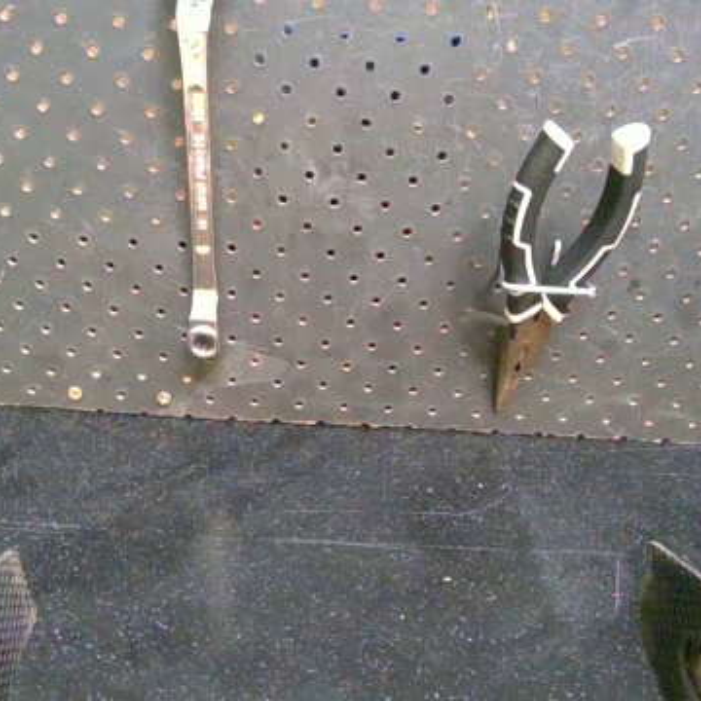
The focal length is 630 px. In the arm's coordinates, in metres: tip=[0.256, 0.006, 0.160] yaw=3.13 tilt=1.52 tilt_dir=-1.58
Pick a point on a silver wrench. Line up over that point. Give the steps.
Silver wrench: pixel (201, 176)
Spot straight below the gripper: below the image
Error right in the image ~ -0.065 m
Error up in the image ~ 0.235 m
Image right, in the arm's axes = (cos(yaw), sin(yaw)) = (cos(3.13), sin(3.13)) = (-1.000, 0.012)
Image up, in the arm's axes = (-sin(yaw), cos(yaw)) = (-0.012, -1.000)
Move = error right * image right + error up * image up = -0.065 * (-1.000, 0.012) + 0.235 * (-0.012, -1.000) = (0.062, -0.236) m
Target = tip + move = (0.256, 0.006) + (0.062, -0.236) = (0.318, -0.230) m
Length of the move = sqrt(0.062**2 + (-0.236)**2) = 0.244 m
Lined up already (within 0.02 m)? 0.244 >= 0.02, so no
